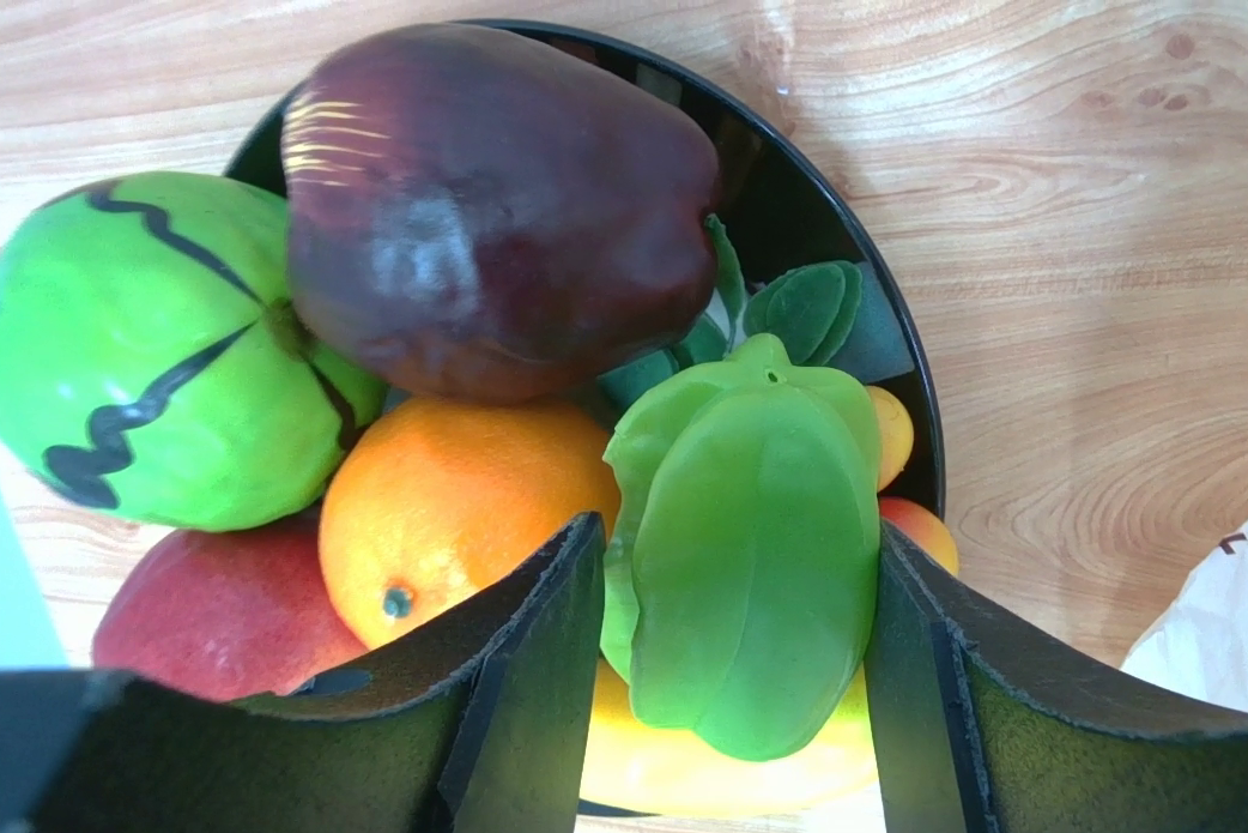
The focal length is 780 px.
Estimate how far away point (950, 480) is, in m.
0.210
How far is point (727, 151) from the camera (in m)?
0.174
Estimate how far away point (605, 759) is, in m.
0.180
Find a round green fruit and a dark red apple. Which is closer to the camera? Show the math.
Round green fruit: pixel (143, 351), depth ≈ 14.9 cm
Dark red apple: pixel (494, 198), depth ≈ 12.8 cm
Comparison: 12.8 < 14.9
Closer: dark red apple
